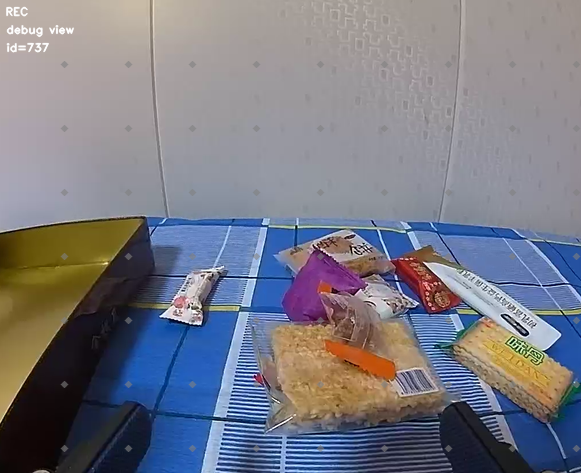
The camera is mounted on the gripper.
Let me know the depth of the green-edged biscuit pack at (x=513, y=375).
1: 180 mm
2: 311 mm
1
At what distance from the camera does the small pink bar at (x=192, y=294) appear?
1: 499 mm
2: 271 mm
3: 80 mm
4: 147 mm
2
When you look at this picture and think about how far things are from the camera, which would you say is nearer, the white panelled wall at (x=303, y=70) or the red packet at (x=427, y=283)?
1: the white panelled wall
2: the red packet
2
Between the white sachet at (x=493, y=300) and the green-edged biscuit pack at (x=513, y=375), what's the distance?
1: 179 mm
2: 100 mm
2
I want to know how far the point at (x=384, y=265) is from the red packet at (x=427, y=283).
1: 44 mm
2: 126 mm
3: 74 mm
1
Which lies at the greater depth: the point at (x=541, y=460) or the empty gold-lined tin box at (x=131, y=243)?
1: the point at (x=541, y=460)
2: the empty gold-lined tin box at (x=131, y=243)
2
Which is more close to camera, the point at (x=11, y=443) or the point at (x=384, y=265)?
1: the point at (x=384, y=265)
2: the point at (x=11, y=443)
2
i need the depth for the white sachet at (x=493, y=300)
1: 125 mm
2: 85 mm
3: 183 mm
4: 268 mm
4
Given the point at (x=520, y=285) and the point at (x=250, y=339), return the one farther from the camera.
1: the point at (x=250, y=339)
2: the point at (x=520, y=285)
2
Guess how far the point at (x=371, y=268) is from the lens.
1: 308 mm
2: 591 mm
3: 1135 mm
1
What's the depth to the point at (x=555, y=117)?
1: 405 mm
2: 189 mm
1
